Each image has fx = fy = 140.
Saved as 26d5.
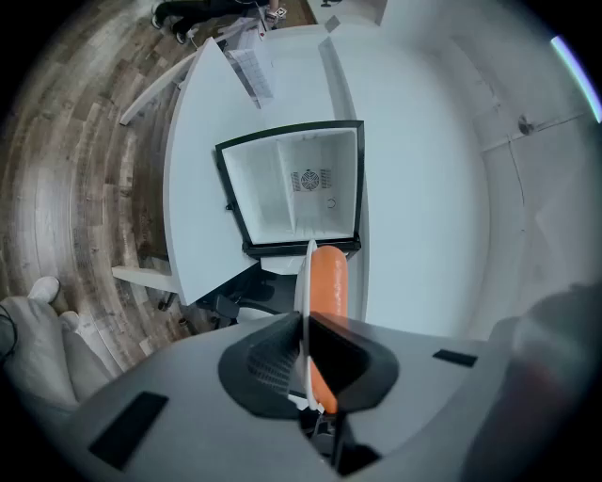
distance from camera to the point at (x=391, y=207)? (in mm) 1068 millimeters
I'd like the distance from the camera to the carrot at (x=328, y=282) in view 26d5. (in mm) 127 millimeters
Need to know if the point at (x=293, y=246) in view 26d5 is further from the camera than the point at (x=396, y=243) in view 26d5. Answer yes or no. No
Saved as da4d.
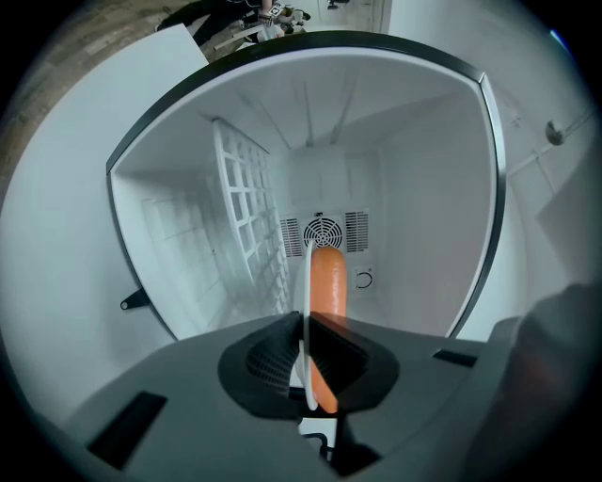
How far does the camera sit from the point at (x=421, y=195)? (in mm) 157 millimeters
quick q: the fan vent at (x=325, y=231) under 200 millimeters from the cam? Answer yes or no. No
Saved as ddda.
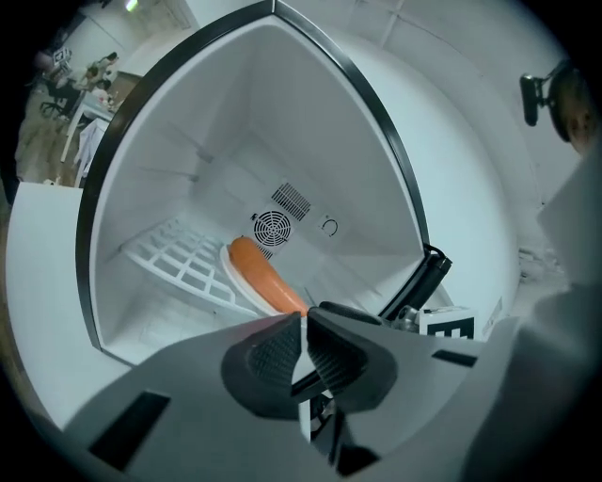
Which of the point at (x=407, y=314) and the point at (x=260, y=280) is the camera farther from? The point at (x=260, y=280)
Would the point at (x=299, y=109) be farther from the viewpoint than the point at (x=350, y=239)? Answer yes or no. No
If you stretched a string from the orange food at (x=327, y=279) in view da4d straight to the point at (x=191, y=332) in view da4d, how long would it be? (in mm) 278 millimeters
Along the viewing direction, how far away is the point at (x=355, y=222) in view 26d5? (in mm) 509 millimeters
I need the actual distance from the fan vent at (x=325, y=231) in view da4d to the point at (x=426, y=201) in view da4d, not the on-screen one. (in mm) 188 millimeters
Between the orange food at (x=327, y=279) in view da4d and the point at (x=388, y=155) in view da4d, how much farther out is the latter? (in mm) 83 millimeters
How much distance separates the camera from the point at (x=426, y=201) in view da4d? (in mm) 151 millimeters
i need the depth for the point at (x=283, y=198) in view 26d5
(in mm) 638 millimeters
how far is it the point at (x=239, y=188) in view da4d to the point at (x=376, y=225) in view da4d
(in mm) 273 millimeters
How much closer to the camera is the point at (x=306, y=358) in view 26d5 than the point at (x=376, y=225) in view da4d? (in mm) 186 millimeters
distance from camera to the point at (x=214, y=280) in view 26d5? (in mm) 435 millimeters
